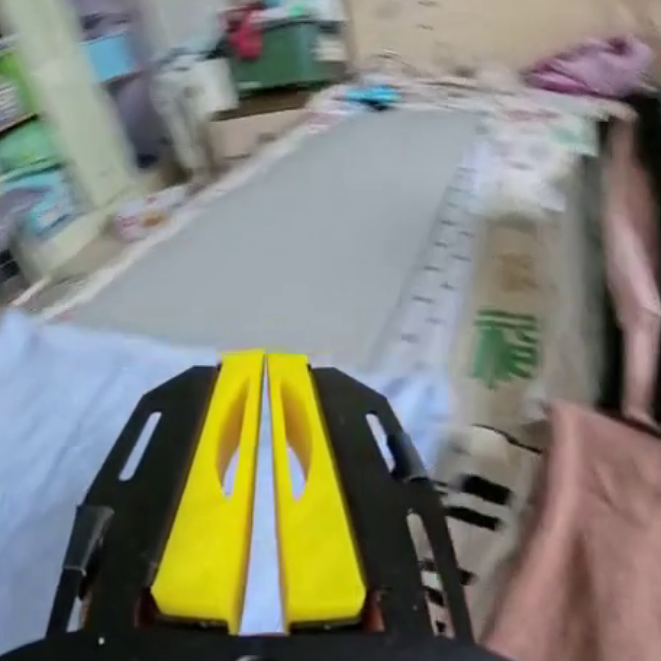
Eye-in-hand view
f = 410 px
Prompt: The point at (144,6) — depth? Tell me briefly.
Response: Around 6.3ft.

Prompt: how far is the point at (144,6) from the point at (55,150) in real life
Tell me briefly.
Response: That's roughly 3.5ft.

Prompt: Tell which is farther away: the point at (31,123) or the point at (481,219). Tell me briefly.
Response: The farther one is the point at (31,123).

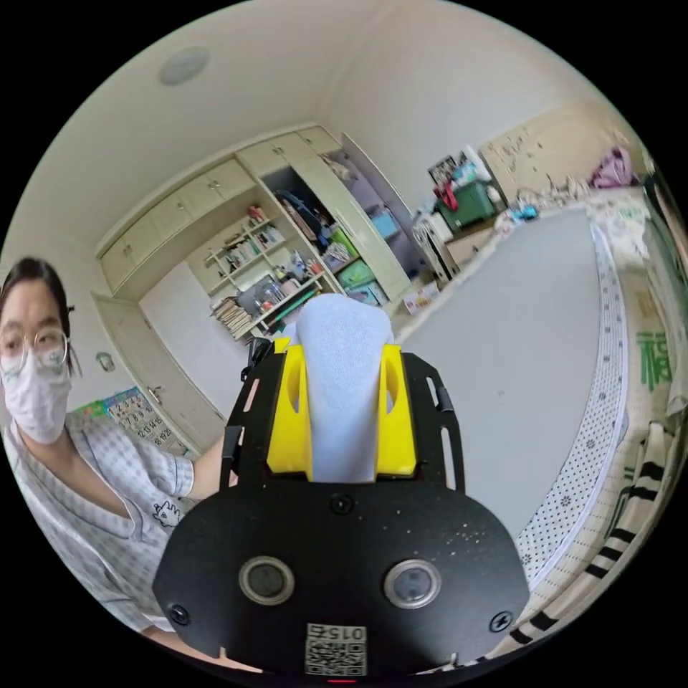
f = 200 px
Prompt: The point at (383,257) — depth? Tell me briefly.
Response: Around 8.0ft.

Prompt: how far is the point at (339,206) from the point at (301,271) in real life
Tell me briefly.
Response: That's roughly 3.2ft.

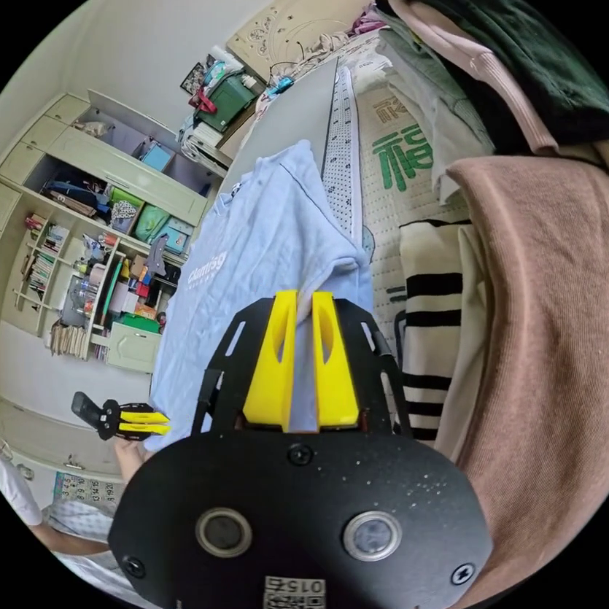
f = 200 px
Prompt: The point at (199,145) — depth? Tell me briefly.
Response: Around 4.7ft.

Prompt: how far is the point at (427,171) from the point at (321,230) in real life
Tell me briefly.
Response: That's roughly 0.4ft.

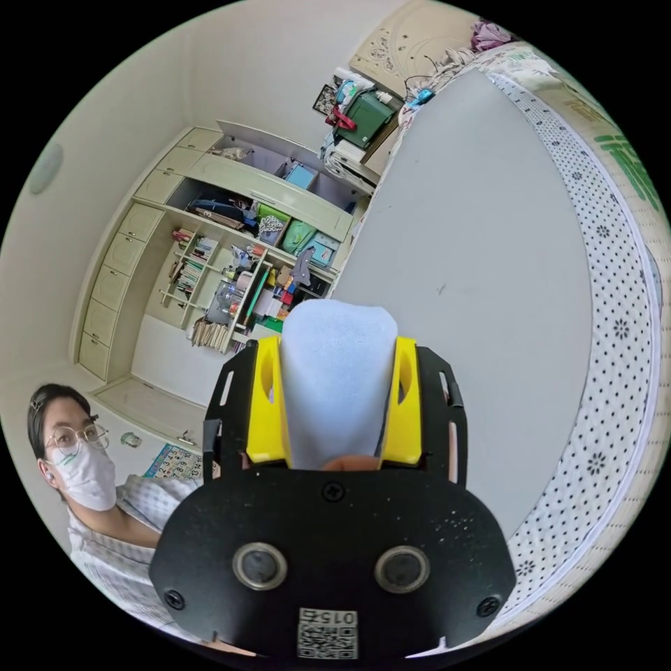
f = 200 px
Prompt: The point at (286,236) — depth? Tell me briefly.
Response: Around 7.0ft.

Prompt: how far is the point at (179,301) from the point at (217,314) in real life
Tell me briefly.
Response: That's roughly 2.2ft.

